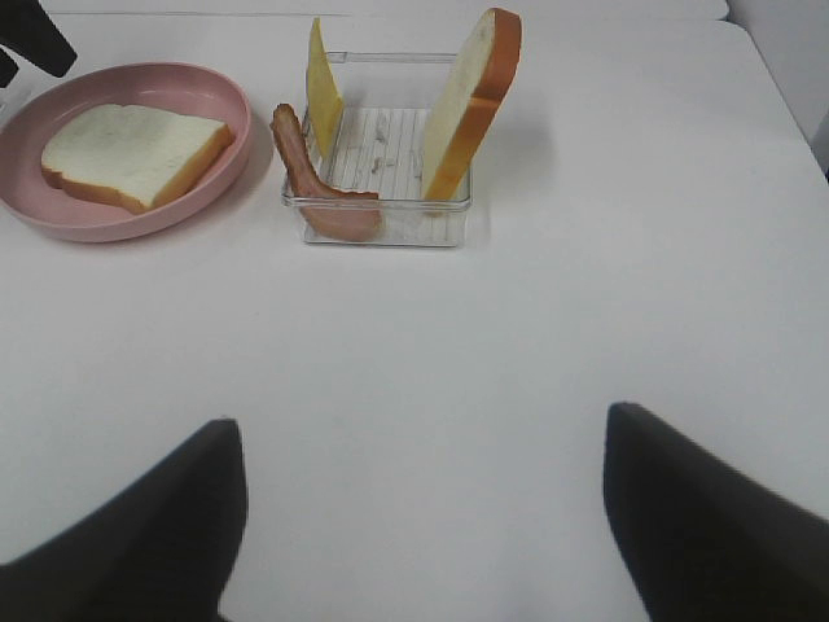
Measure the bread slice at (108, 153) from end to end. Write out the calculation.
True size ≈ 13.1 cm
Edge pixels: (48, 141), (203, 172)
Size in the image = sqrt((203 - 48)^2 + (172 - 141)^2) = 158 px
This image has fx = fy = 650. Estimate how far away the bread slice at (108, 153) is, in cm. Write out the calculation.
Depth = focal length * true size / size in the image = 650 * 13.1 / 158 = 53.9 cm
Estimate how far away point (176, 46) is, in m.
0.66
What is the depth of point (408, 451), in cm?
37.5
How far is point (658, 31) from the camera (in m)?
0.65
